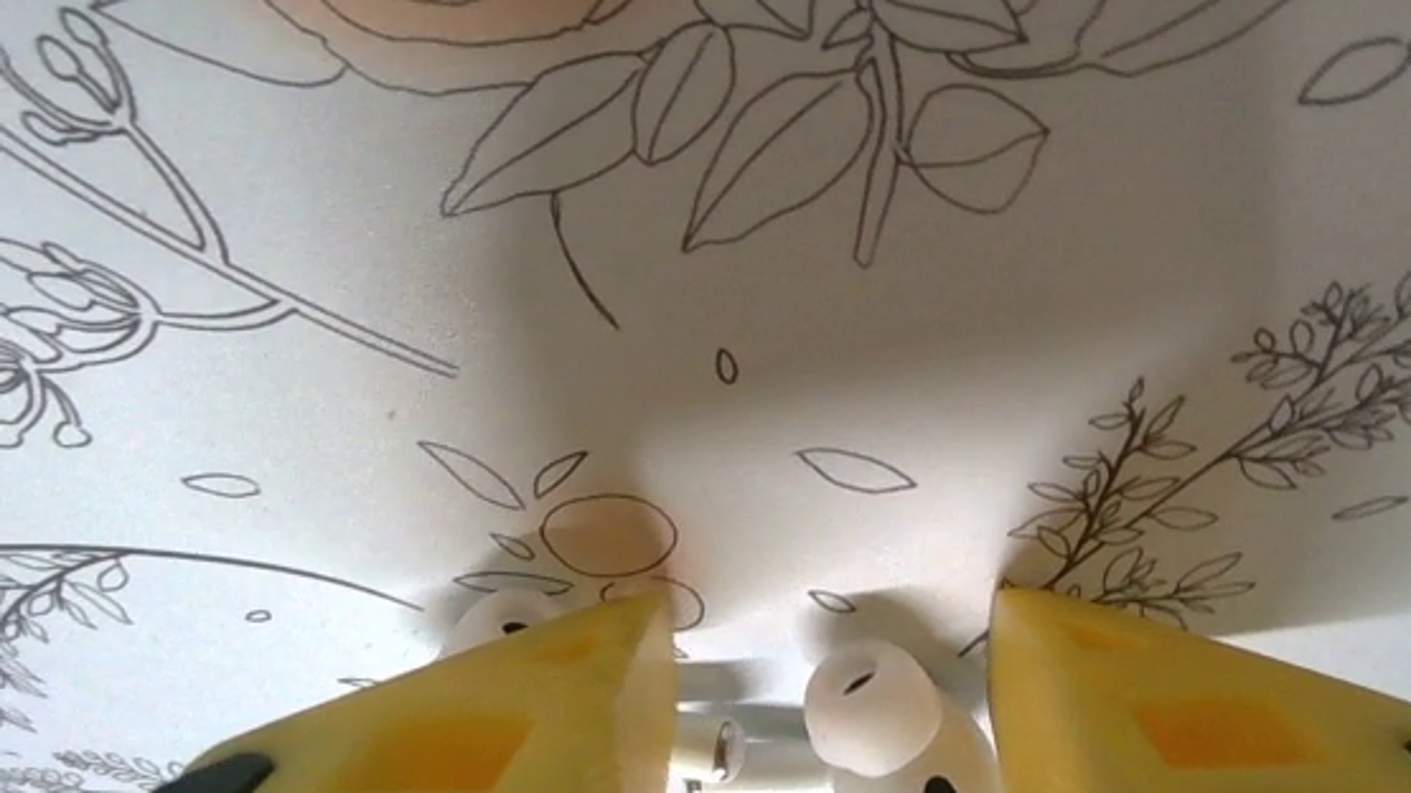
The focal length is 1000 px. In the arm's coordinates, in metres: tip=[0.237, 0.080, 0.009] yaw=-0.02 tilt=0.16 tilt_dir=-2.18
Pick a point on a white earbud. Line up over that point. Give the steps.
White earbud: at (891, 733)
Where the gripper would land: (833, 639)
Gap right in the image: about 0.006 m
Gap up in the image: about -0.004 m
Image right, in the arm's axes = (cos(yaw), sin(yaw)) = (cos(-0.02), sin(-0.02)) = (1.000, -0.020)
Image up, in the arm's axes = (-sin(yaw), cos(yaw)) = (0.020, 1.000)
Move = gap right * image right + gap up * image up = 0.006 * (1.000, -0.020) + (-0.004) * (0.020, 1.000) = (0.006, -0.004) m
Target = tip + move = (0.237, 0.080) + (0.006, -0.004) = (0.243, 0.076) m
Distance to move = sqrt(0.006^2 + (-0.004)^2) = 0.007 m
Lined up before the move (within 0.02 m)? 0.007 < 0.02, so yes
